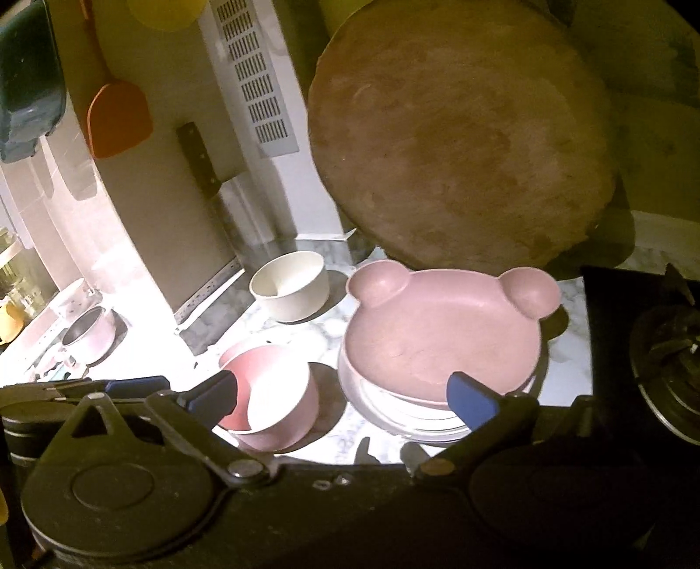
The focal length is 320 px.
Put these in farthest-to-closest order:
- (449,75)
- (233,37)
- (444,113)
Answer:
(233,37) → (444,113) → (449,75)

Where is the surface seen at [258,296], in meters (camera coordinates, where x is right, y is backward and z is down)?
(-0.111, -0.420, 0.000)

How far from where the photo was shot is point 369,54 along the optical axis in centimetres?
27.8

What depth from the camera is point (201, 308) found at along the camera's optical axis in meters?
0.440

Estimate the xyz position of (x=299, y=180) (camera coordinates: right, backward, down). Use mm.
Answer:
(-65, -470, -178)

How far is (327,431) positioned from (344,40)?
0.413 m

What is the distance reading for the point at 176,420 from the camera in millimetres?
71

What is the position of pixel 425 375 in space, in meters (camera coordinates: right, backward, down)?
(0.079, -0.299, 0.075)

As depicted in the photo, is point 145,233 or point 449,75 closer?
point 449,75

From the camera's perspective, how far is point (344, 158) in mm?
385

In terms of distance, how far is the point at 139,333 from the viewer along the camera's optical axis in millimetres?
543

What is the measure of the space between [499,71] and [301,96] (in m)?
0.257

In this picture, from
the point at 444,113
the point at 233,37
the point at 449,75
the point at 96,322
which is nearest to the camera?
the point at 449,75

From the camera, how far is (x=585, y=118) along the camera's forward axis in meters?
0.214

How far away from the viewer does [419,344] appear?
326 millimetres

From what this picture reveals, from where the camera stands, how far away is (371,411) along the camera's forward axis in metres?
0.282

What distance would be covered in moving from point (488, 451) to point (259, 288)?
1.434 ft

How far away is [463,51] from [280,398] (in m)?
0.414

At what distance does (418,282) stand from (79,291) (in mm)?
687

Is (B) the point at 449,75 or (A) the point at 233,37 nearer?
(B) the point at 449,75

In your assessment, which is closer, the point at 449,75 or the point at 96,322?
the point at 449,75

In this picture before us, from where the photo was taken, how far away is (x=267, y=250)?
0.525 m

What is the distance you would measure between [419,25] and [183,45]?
1.143 ft
